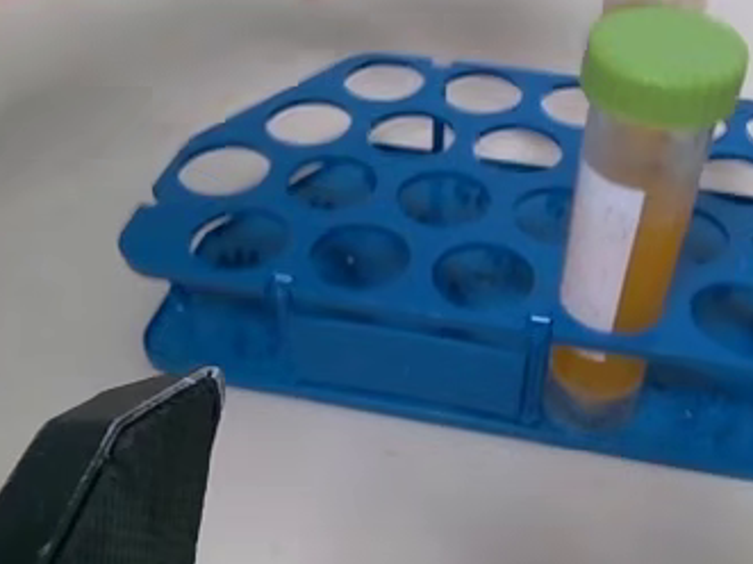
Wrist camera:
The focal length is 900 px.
Move the green cap at x=663, y=67, not the camera: which way, horizontally, gets it centred in the image? Answer in JSON. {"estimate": "left"}
Hey, can you tell me if the green cap at x=663, y=67 is wider than 4.7 centimetres? Answer in JSON. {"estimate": false}
